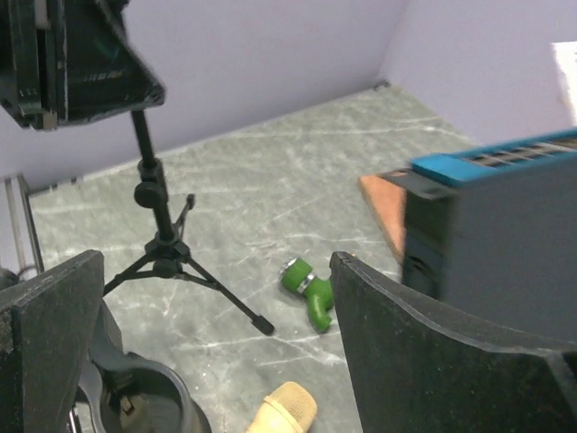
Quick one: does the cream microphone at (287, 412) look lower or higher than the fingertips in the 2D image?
lower
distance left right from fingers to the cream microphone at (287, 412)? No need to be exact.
right: 0.06 metres
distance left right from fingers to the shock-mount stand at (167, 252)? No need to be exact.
left: 0.05 metres
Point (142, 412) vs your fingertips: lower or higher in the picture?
lower
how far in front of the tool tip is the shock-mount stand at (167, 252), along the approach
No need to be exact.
0.12 metres
